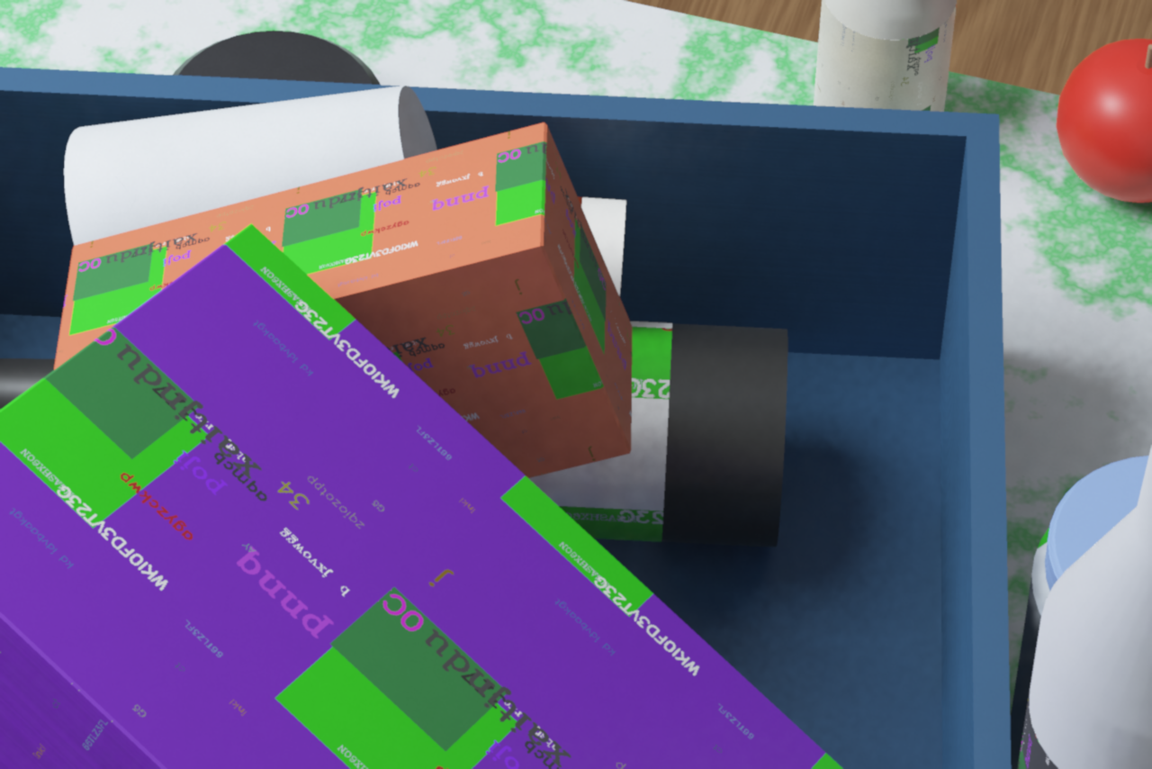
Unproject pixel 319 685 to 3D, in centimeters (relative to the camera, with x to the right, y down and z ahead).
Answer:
(-7.4, 8.6, 133.1)

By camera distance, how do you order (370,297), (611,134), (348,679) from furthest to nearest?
(611,134), (370,297), (348,679)

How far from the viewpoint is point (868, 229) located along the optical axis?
1.640 meters

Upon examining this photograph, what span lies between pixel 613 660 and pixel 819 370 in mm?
314

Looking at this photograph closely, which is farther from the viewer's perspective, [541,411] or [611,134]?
[611,134]

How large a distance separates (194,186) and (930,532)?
0.293 m

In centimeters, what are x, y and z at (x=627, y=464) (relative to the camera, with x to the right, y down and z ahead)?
(1.8, 2.7, 157.9)

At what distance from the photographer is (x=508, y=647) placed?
1376 millimetres

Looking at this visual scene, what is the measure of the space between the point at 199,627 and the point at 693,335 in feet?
1.061

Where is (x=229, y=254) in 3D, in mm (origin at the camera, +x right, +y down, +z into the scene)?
(-107, -40, 1423)

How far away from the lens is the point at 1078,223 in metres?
1.740

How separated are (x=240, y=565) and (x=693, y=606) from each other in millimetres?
302

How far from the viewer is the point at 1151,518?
1321 millimetres

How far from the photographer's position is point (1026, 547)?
1.637 metres

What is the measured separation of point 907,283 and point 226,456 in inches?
14.55

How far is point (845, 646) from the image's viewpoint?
1602 millimetres

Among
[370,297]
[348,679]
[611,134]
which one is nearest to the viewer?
[348,679]

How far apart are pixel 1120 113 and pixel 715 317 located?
0.171 meters

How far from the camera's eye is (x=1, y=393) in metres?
1.604

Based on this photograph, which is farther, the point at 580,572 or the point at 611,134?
the point at 611,134

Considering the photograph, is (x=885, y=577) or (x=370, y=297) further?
(x=885, y=577)

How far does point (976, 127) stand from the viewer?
1605mm

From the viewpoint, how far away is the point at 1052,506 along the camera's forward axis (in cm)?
165.0
